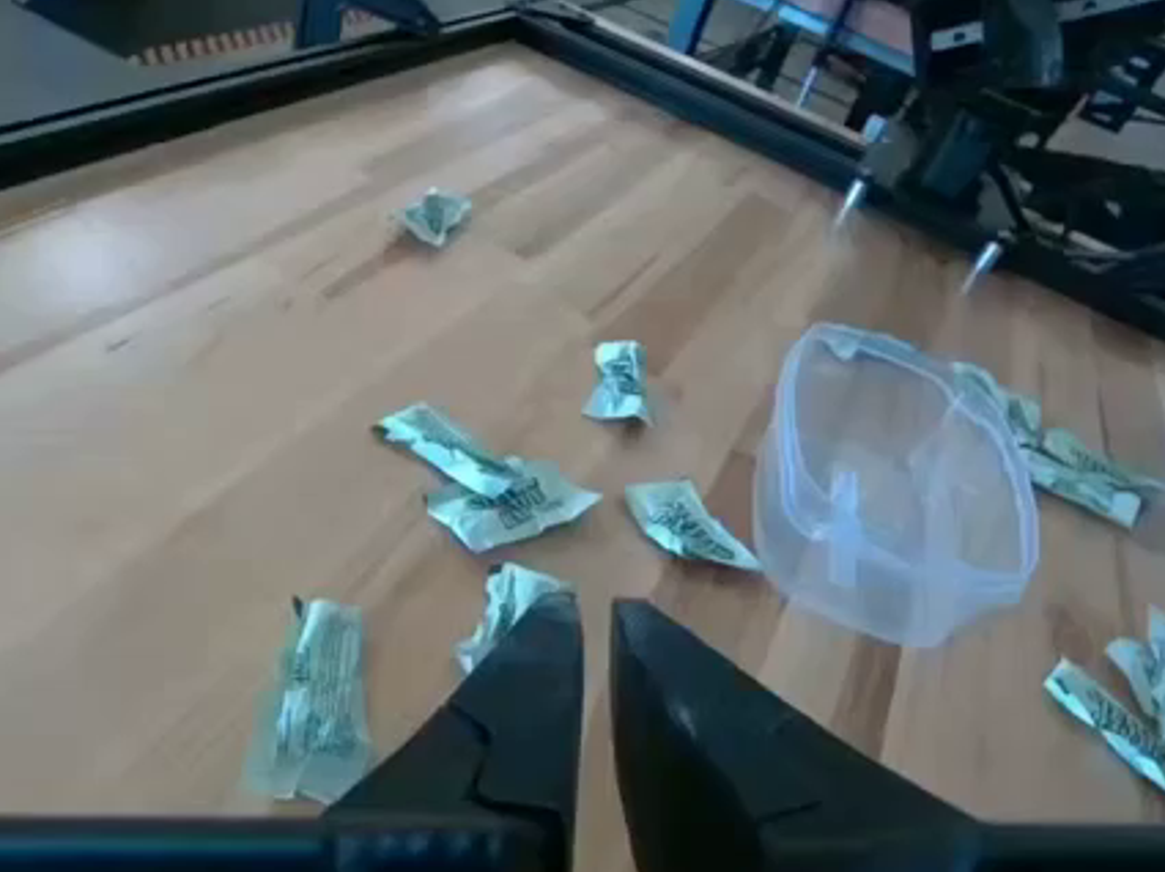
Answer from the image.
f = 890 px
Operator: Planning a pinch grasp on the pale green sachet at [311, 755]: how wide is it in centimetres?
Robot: 2.8
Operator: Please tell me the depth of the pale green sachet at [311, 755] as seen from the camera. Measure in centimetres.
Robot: 22.6
